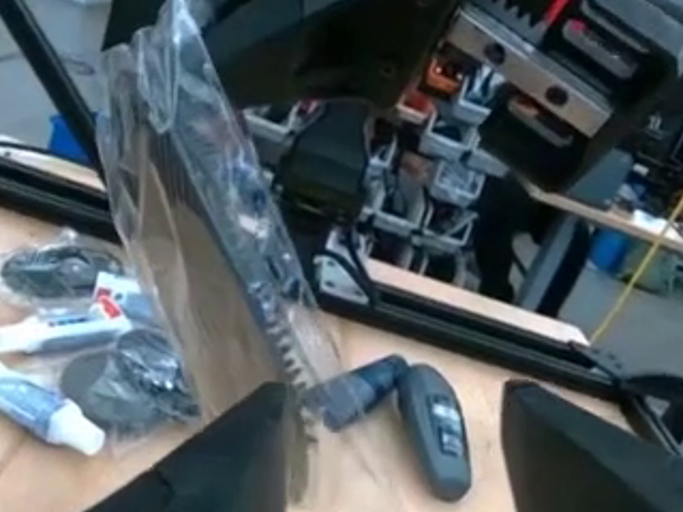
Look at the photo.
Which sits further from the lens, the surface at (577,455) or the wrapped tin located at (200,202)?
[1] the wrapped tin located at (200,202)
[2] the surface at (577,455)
1
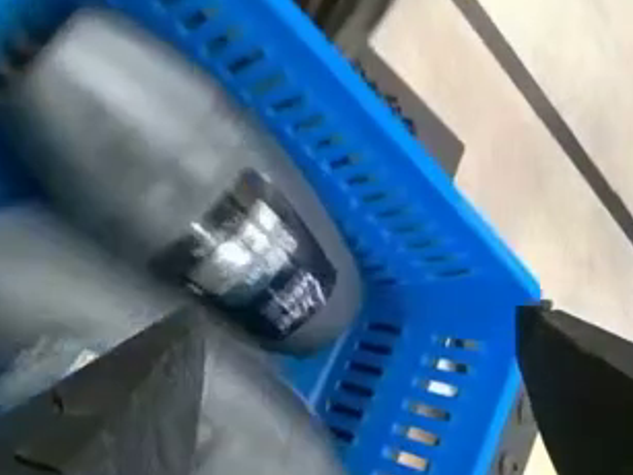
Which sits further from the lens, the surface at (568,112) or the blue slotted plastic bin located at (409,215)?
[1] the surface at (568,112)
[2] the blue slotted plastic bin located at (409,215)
1
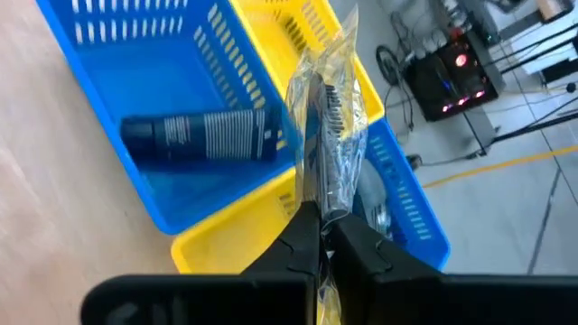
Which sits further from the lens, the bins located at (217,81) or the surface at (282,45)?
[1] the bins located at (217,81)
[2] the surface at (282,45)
2
